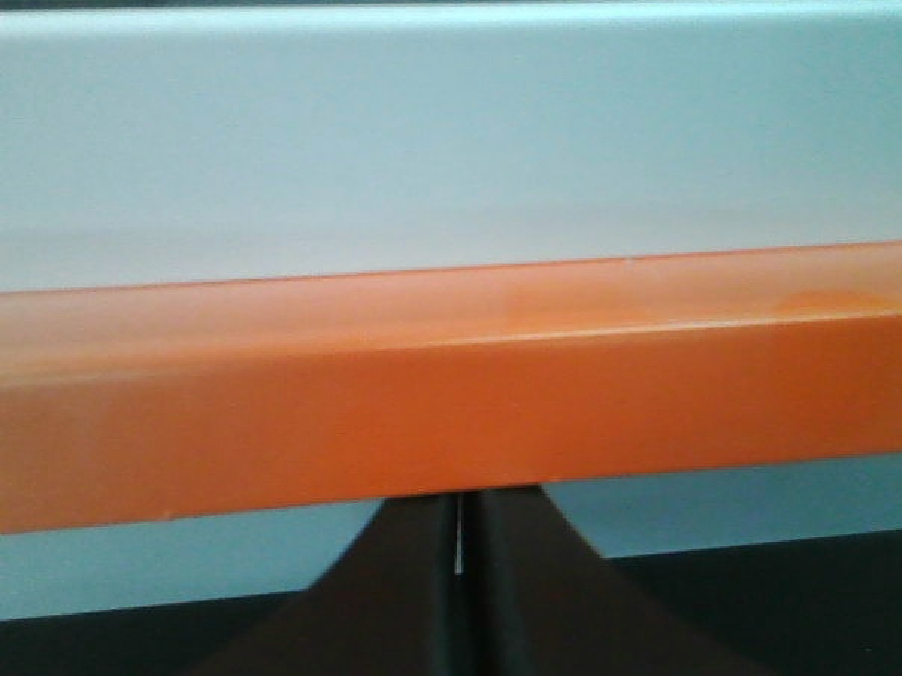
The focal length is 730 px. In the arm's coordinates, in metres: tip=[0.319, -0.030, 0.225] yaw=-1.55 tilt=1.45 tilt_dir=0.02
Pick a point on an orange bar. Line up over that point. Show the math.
Orange bar: pixel (478, 393)
Where the gripper would land: (462, 468)
Offset right in the picture: about 0.002 m
Offset up in the picture: about -0.021 m (measured in the arm's xy plane; from this camera angle, the point appears above the landing spot)
Picture right, in the arm's axes = (cos(yaw), sin(yaw)) = (cos(-1.55), sin(-1.55)) = (0.021, -1.000)
Picture up, in the arm's axes = (-sin(yaw), cos(yaw)) = (1.000, 0.021)
Move = offset right * picture right + offset up * picture up = 0.002 * (0.021, -1.000) + (-0.021) * (1.000, 0.021) = (-0.021, -0.002) m
Goal = tip + move = (0.319, -0.030) + (-0.021, -0.002) = (0.298, -0.032) m
Distance to move = sqrt((-0.021)^2 + (-0.002)^2) = 0.021 m
Lined up before moving (within 0.02 m)? 0.021 >= 0.02, so no
